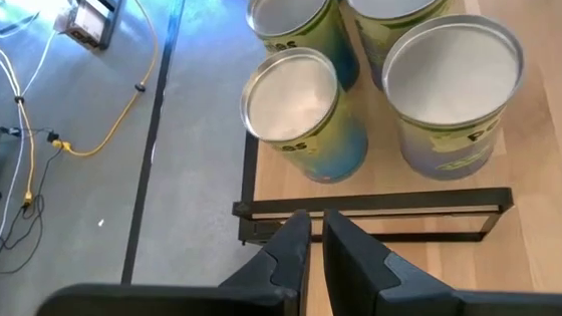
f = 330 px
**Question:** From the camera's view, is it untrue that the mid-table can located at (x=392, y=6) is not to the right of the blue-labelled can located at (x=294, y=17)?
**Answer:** yes

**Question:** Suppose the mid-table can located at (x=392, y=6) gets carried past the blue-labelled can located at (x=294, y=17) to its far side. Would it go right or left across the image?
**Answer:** left

